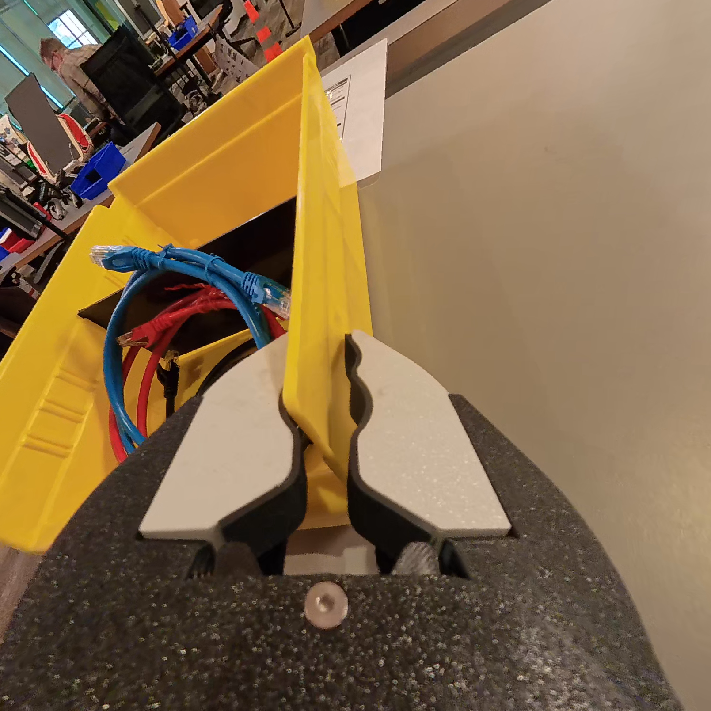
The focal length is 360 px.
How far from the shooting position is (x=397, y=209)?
0.901 feet

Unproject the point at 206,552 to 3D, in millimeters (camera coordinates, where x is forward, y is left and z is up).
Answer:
(59, 26, -34)

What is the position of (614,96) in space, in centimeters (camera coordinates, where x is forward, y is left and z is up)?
(23.6, -15.7, 15.8)

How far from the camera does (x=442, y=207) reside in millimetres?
253

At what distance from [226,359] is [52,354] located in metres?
0.11

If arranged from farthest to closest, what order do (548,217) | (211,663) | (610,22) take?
(610,22), (548,217), (211,663)

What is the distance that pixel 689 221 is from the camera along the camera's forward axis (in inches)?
6.91

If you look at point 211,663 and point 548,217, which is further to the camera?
point 548,217

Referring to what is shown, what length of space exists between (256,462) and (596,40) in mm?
368

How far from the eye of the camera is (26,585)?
1.53 metres

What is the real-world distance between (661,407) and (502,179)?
0.17m

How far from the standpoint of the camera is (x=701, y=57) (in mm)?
221

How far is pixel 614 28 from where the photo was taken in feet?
0.88

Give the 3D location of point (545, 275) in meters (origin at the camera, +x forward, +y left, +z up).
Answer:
(0.192, -0.096, 0.041)

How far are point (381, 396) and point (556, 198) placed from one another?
0.19 m

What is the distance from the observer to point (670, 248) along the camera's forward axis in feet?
0.57

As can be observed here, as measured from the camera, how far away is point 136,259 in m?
0.19

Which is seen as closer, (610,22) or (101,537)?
(101,537)

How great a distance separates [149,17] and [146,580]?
159.31 inches

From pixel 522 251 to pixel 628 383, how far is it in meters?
0.09

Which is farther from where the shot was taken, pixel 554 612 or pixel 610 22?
pixel 610 22

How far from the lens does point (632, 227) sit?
0.609 ft

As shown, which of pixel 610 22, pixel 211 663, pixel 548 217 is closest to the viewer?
pixel 211 663
